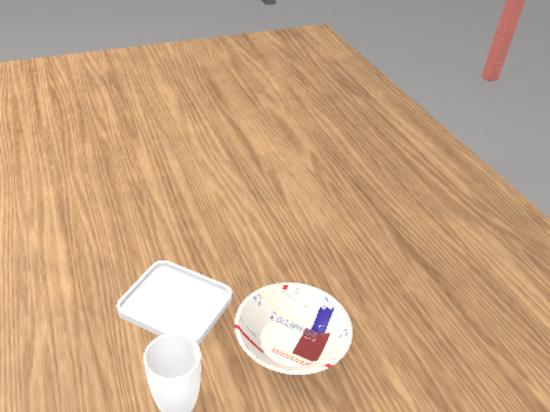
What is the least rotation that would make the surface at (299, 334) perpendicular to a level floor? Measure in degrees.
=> Approx. 90°
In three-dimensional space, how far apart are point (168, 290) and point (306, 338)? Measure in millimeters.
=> Approx. 186 millimetres
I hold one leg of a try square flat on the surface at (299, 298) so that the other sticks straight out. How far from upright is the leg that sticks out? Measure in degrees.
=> Approx. 47°
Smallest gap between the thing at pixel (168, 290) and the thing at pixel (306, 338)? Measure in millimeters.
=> Approx. 37 millimetres
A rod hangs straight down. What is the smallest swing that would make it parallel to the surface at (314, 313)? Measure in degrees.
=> Approx. 46°
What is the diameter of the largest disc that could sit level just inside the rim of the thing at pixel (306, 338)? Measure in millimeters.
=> Approx. 124 millimetres
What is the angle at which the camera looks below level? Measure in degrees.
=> Approx. 38°
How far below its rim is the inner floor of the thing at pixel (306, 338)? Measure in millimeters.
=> Approx. 27 millimetres
